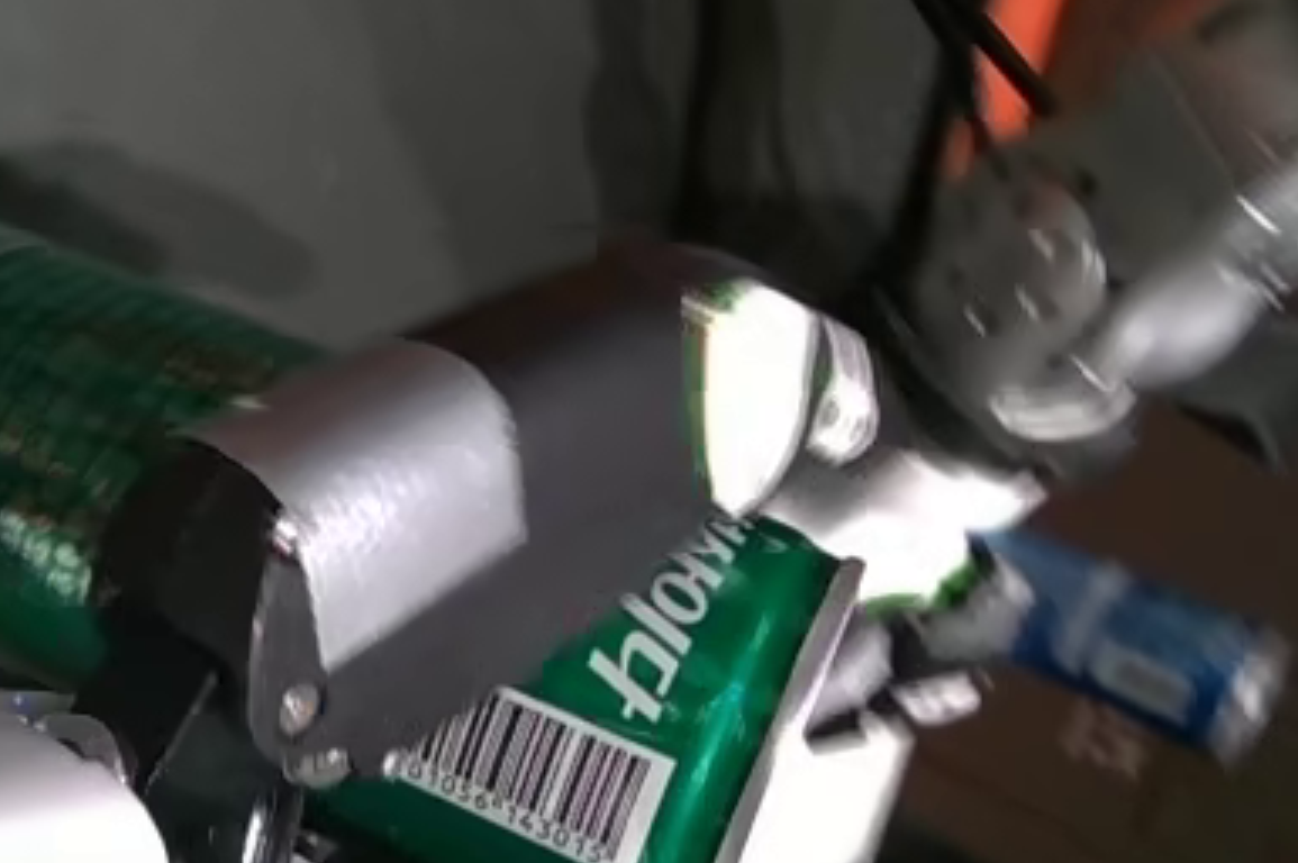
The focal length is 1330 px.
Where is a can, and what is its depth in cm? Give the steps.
Location: (1181, 665)
Endpoints: (1099, 699), (1146, 584)
Span in pixels = √((1146 − 1099)² + (699 − 584)²) = 124 px
Actual span ≈ 4.9 cm
Distance from the camera = focal length × actual span ÷ span in pixels = 1330 × 4.9 ÷ 124 = 52.6 cm
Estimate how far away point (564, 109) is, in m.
0.30
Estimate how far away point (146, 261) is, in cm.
23.7
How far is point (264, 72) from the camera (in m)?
0.24
